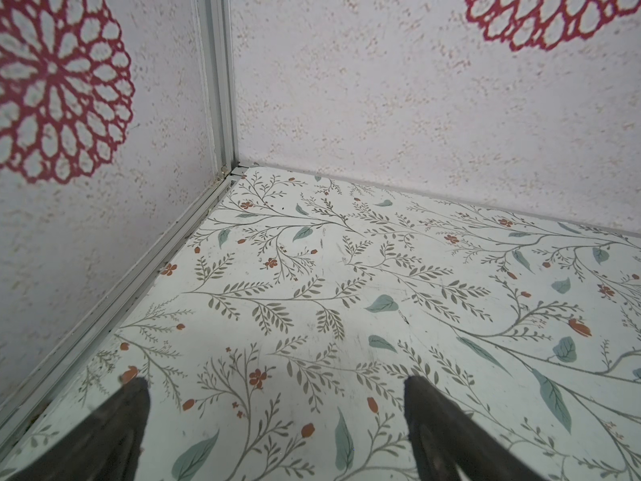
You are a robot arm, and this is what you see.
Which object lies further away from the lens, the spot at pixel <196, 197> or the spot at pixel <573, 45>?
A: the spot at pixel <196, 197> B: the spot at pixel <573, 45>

A

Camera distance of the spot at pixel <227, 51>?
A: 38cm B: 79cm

A

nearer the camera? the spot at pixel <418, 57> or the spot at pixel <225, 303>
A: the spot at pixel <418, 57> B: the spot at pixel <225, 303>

B

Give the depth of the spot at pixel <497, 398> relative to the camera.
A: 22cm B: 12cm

A

